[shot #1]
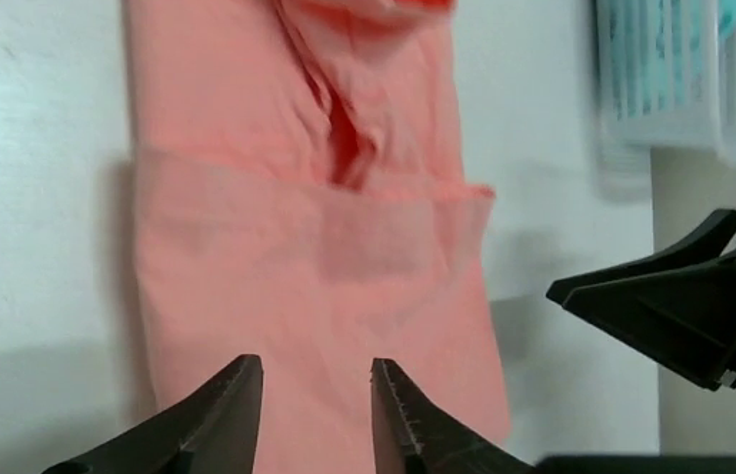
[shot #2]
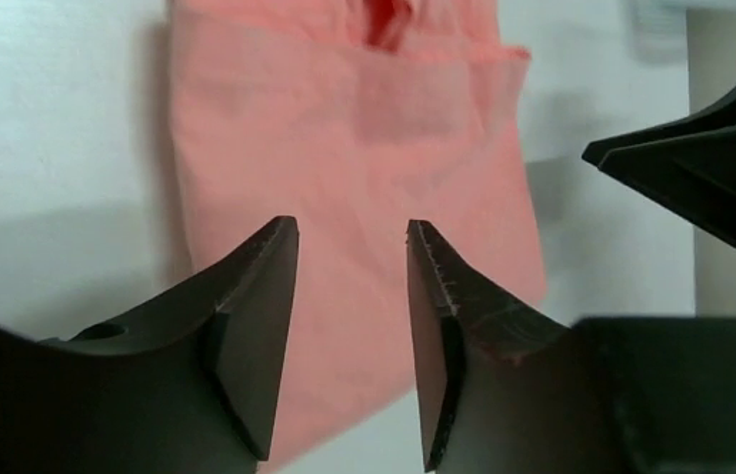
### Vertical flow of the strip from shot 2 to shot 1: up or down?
Down.

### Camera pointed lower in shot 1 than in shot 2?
No.

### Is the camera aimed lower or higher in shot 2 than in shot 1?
Lower.

